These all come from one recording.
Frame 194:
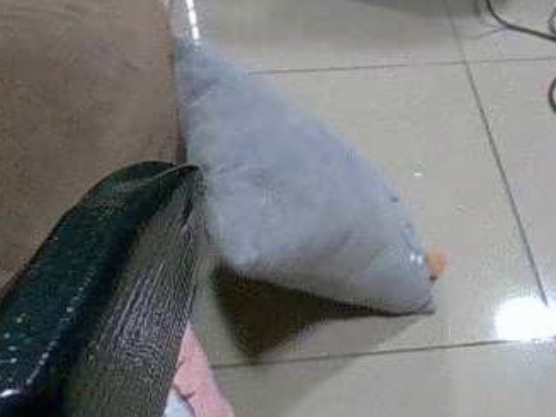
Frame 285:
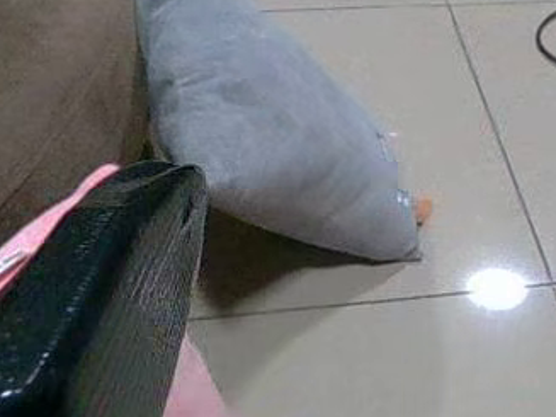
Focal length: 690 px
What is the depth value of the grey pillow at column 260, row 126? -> It's about 56.8 centimetres away.
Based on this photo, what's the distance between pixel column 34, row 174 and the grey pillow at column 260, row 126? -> ~17.1 centimetres
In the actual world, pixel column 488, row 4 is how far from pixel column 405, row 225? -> The distance is about 53.6 centimetres.
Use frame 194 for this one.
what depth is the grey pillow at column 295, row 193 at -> Roughly 66.5 centimetres from the viewpoint.
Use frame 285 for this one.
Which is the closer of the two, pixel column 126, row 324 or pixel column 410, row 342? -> Pixel column 126, row 324 is closest.
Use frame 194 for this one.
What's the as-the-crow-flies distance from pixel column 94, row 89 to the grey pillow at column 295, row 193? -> Close to 20.7 centimetres.
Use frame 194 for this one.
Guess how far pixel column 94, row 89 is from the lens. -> The camera is 64.9 centimetres from pixel column 94, row 89.
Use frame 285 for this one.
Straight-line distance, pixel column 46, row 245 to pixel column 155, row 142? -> Approximately 50.3 centimetres.
